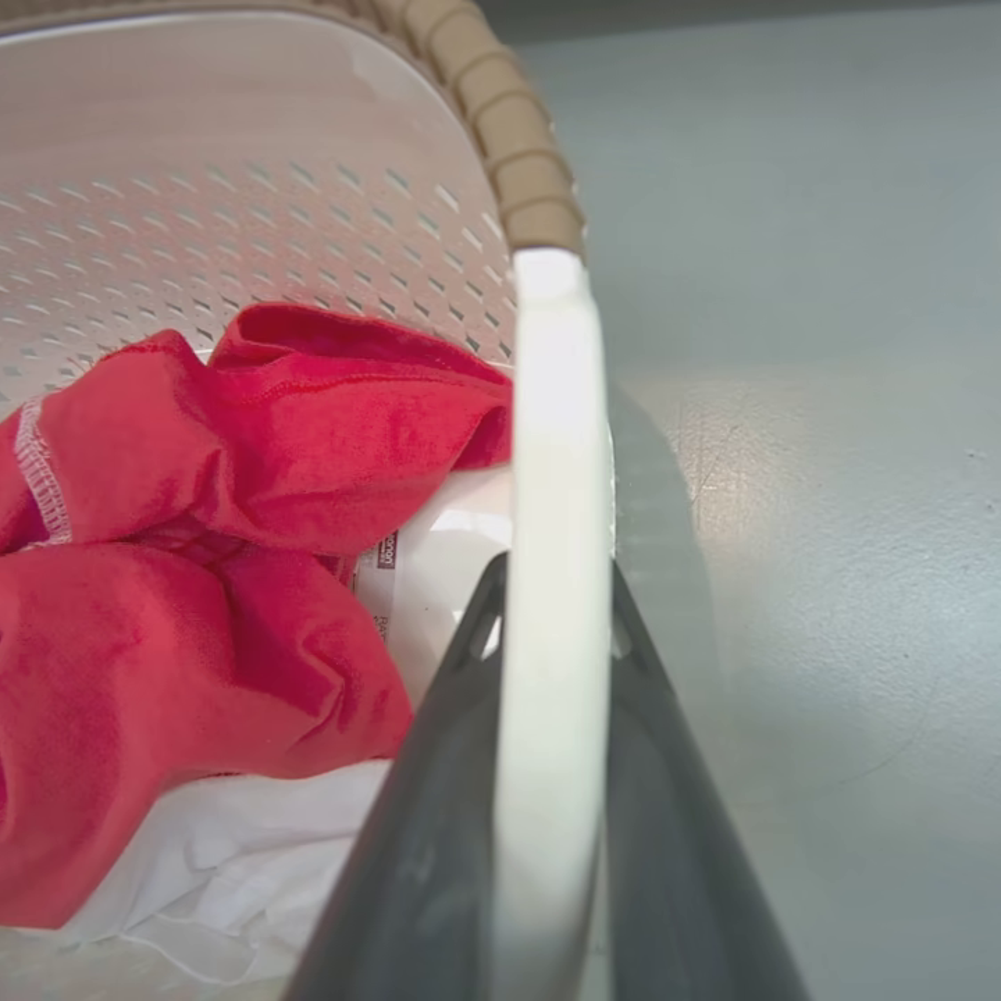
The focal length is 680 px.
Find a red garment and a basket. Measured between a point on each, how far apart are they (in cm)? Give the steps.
Red garment: pixel (81, 581), depth: about 15.2 cm
Basket: pixel (7, 182), depth: about 16.5 cm
Gap across the image: about 10.5 cm
Depth gap = 16.5 - 15.2 = 1.3 cm
Straight-line distance = sqrt(gap across the image^2 + depth gap^2) = sqrt(10.5^2 + 1.3^2) = 10.6 cm
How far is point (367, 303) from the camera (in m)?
0.193
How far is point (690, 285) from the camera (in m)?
0.227
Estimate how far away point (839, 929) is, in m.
0.191
